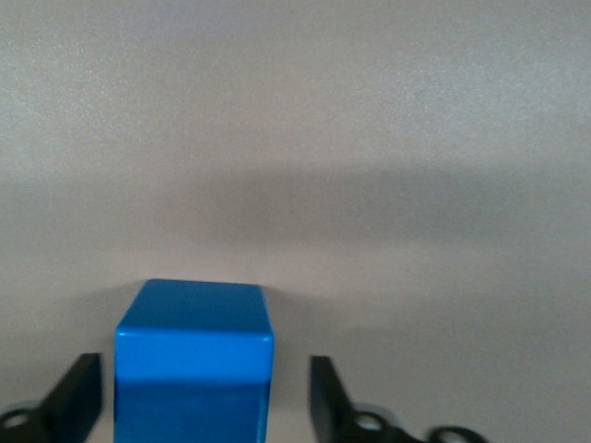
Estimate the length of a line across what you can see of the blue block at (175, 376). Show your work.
True size ≈ 4.7 cm
Endpoints: (114, 374), (270, 380)
Size in pixels = √((270 - 114)² + (380 - 374)²) = 156 px
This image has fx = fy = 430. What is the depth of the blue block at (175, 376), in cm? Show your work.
Depth = focal length × true size / size in pixels = 430 × 4.7 / 156 = 13.0 cm
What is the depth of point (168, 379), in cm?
13.1
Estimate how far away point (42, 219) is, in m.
0.169
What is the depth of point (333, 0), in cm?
16.0
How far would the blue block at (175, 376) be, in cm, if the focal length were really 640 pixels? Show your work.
Depth = focal length × true size / size in pixels = 640 × 4.7 / 156 = 19.3 cm
